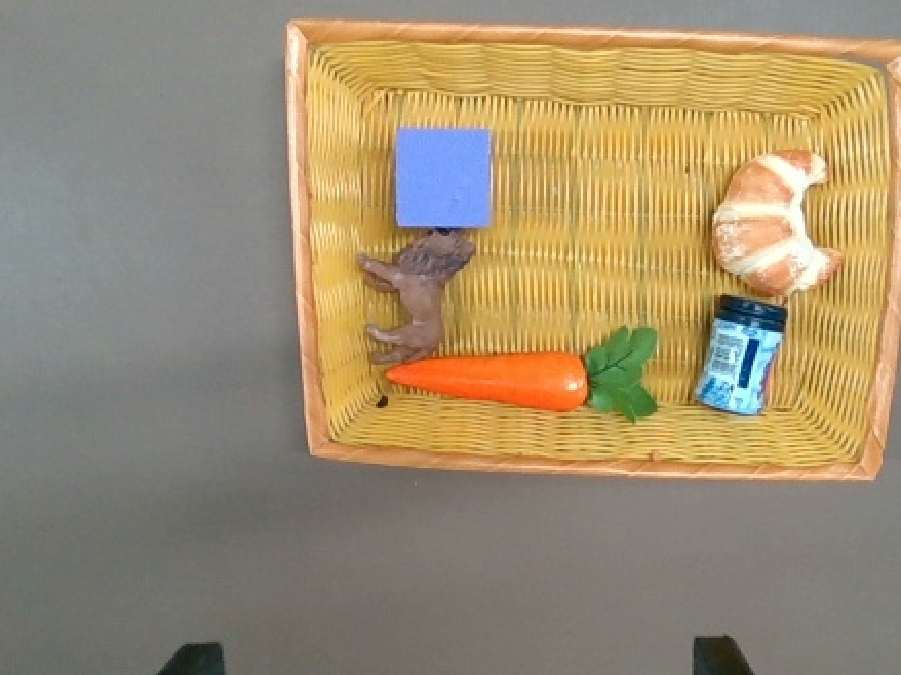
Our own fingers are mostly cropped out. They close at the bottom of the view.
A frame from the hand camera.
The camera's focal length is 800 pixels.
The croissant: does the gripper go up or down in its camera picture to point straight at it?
up
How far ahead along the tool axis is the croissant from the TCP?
0.372 m
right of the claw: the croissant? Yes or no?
yes
